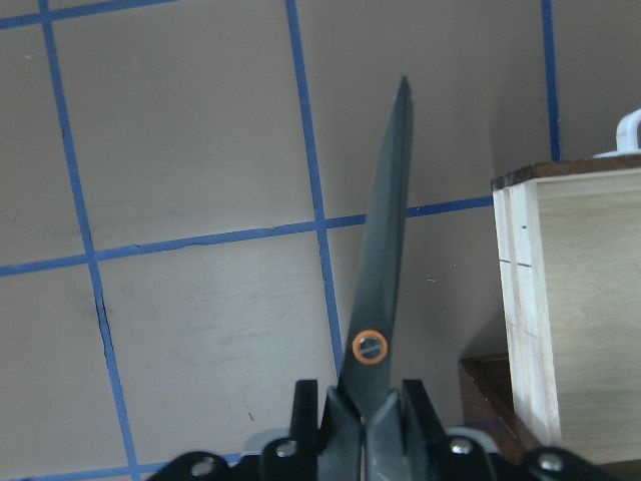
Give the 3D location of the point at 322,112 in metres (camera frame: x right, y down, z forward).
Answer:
(-0.003, -0.126, 0.460)

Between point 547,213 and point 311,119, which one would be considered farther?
point 311,119

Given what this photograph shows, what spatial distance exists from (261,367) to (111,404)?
0.170 m

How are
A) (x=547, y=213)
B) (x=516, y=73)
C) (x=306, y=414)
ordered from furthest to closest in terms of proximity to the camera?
1. (x=516, y=73)
2. (x=547, y=213)
3. (x=306, y=414)

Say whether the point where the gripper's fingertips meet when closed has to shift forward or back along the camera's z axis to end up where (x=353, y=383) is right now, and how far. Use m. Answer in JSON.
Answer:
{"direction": "back", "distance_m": 0.020}

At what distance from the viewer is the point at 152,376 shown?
19.55 inches

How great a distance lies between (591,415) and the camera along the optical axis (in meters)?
0.360

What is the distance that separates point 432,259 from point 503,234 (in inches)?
4.87

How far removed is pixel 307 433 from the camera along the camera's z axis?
0.401ft

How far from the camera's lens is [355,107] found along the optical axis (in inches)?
18.08

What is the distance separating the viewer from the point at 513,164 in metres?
0.463

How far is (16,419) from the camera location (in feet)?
1.660

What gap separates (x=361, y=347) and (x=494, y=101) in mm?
390

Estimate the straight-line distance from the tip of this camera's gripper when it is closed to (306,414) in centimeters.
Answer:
3.4

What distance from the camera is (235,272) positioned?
1.579 ft

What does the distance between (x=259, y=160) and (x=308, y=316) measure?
168mm

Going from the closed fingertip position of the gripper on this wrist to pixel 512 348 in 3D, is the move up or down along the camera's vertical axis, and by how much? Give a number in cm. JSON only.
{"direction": "down", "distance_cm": 2.7}

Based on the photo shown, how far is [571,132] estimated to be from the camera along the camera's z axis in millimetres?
458

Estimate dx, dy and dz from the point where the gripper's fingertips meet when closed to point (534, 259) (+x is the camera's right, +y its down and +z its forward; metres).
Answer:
(0.128, -0.045, 0.149)

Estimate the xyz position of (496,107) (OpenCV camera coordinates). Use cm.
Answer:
(16.9, -13.0, 45.6)

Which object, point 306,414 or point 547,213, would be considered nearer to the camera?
point 306,414

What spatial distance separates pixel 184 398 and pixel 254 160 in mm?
265

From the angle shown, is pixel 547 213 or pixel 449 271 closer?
pixel 547 213

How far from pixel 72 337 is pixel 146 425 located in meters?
0.124

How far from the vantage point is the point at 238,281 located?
48.2cm

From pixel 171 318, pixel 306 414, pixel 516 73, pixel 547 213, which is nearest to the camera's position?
pixel 306 414

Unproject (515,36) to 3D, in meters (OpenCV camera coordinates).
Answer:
(0.185, -0.197, 0.448)
